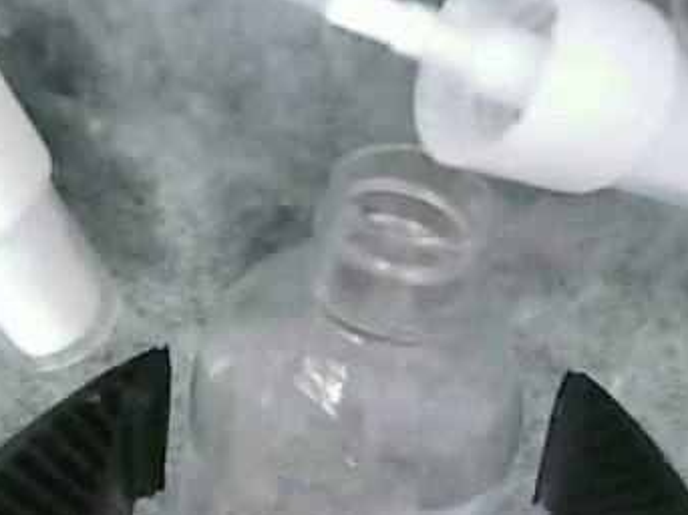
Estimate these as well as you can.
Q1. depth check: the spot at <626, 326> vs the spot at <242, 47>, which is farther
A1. the spot at <626, 326>

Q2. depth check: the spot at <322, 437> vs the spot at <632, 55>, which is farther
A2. the spot at <322, 437>

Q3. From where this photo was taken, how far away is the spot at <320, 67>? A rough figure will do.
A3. roughly 0.12m

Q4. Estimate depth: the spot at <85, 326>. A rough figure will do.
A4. roughly 0.12m

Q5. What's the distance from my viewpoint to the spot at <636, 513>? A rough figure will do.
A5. roughly 0.10m

